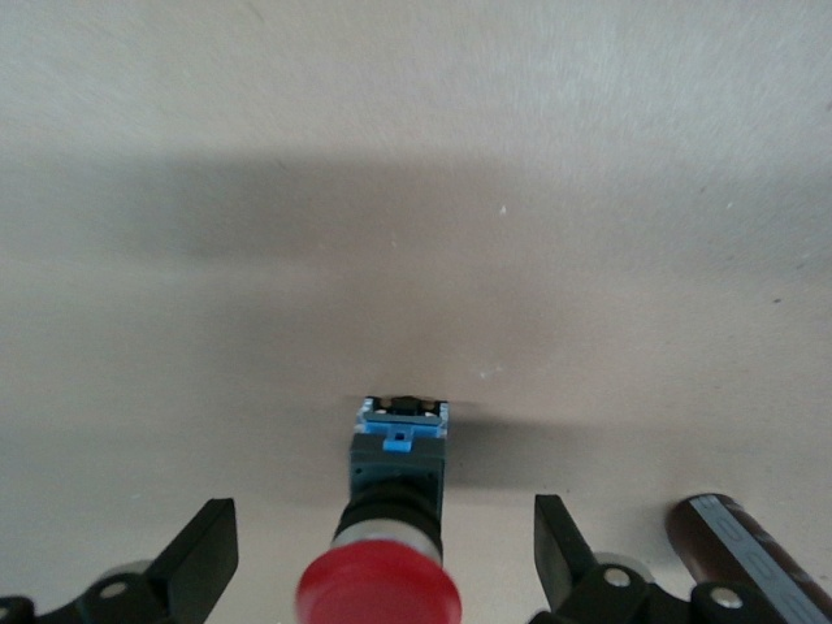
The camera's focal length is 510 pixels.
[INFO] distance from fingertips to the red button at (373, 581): 6 centimeters.
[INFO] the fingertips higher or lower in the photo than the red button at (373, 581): Higher.
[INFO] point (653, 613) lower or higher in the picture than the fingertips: Lower.
